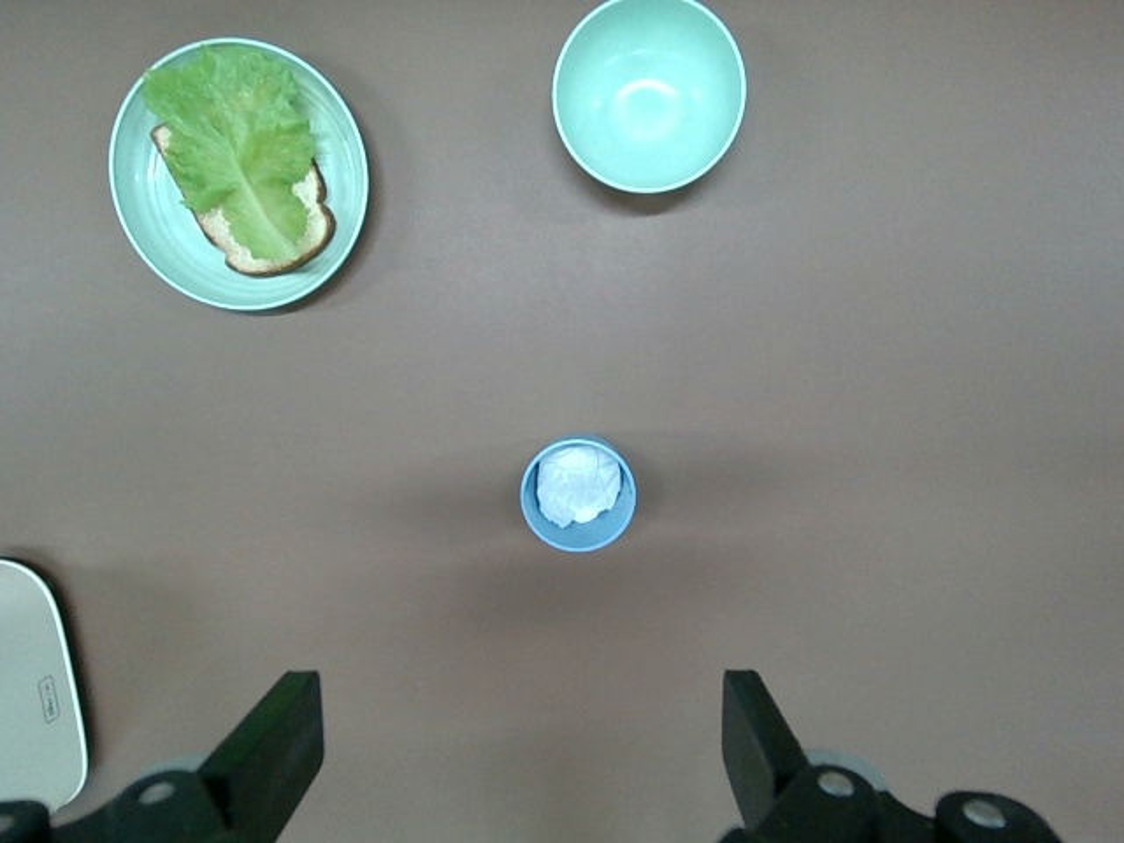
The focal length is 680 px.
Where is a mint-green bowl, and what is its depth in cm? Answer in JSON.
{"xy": [650, 74], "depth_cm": 51.1}
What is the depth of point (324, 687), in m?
0.601
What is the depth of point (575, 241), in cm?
54.1
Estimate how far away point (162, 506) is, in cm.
58.0
